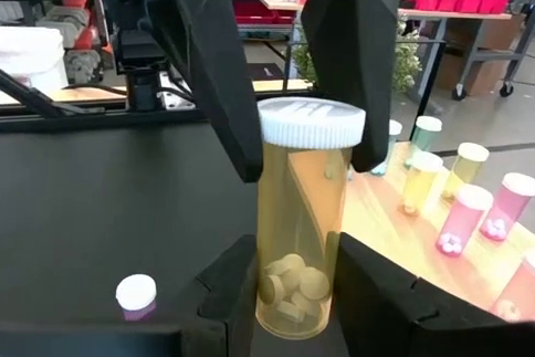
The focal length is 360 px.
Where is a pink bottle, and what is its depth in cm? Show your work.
Pixel: (518, 189)
Endpoints: (493, 239), (525, 176)
Span in pixels = √((525 - 493)² + (239 - 176)²) = 71 px
True span ≈ 6.4 cm
Distance from the camera = focal length · true span / span in pixels = 360 · 6.4 / 71 = 32.5 cm
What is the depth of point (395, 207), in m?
0.369
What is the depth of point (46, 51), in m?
1.976
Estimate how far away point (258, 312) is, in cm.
10.0
